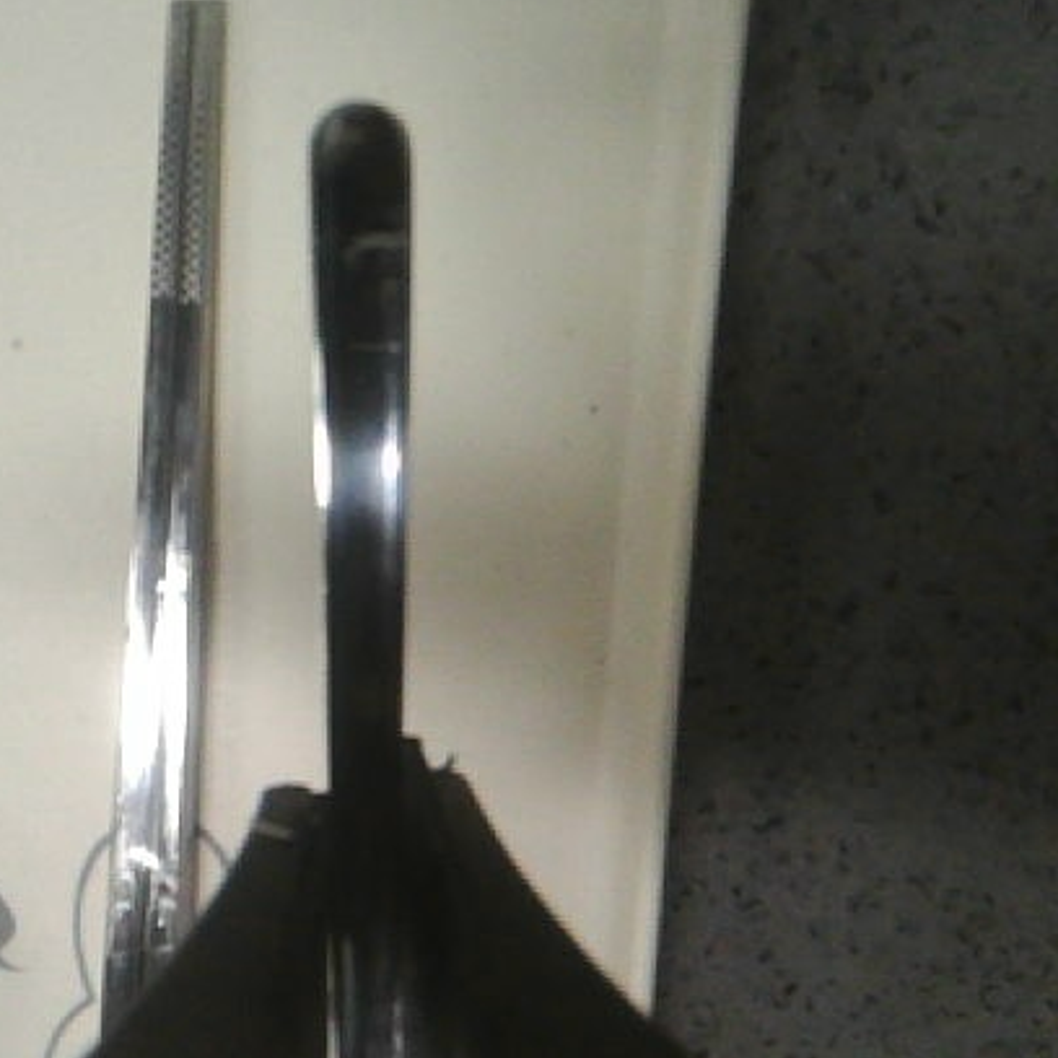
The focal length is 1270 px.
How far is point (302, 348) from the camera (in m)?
0.18
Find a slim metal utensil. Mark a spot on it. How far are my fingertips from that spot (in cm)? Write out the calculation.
Where the fingertips would meet: at (380, 880), depth ≈ 11.7 cm
Slim metal utensil: at (156, 794), depth ≈ 19.7 cm
Forward = object depth - fingertip depth = 19.7 - 11.7 = 8.0 cm
Right of the fingertips ≈ -3.2 cm
Down from the fingertips ≈ 0.9 cm
Total distance = √(forward² + right² + down²) = √(8.0² + (-3.2)² + 0.9²) = 8.7 cm
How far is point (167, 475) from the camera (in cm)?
18.8
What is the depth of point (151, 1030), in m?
0.08
